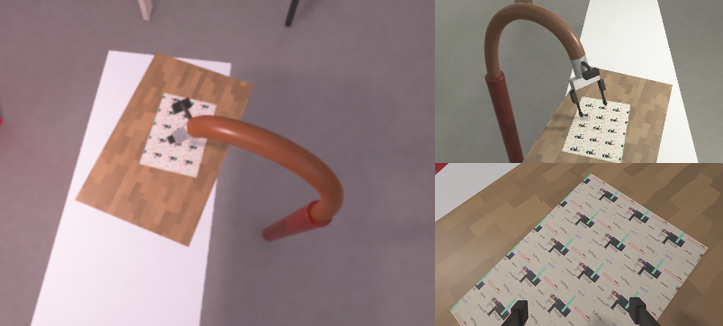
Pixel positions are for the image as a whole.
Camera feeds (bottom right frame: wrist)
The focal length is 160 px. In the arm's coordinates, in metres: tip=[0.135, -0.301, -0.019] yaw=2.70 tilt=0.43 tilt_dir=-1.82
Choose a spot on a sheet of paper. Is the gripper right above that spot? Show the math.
Sheet of paper: pixel (586, 265)
Spot straight below the gripper: (582, 306)
Error right in the picture ≈ 0.007 m
Error up in the picture ≈ 0.054 m
Picture right, in the arm's axes = (cos(yaw), sin(yaw)) = (cos(2.70), sin(2.70)) = (-0.904, 0.427)
Picture up, in the arm's axes = (-sin(yaw), cos(yaw)) = (-0.427, -0.904)
Move = error right × picture right + error up × picture up = 0.007 × (-0.904, 0.427) + 0.054 × (-0.427, -0.904) = (-0.029, -0.046) m
Goal = tip + move = (0.135, -0.301) + (-0.029, -0.046) = (0.106, -0.347) m
Distance to move = √((-0.029)² + (-0.046)²) = 0.054 m
Lined up (within 0.02 m)? 0.054 ≥ 0.02, so no
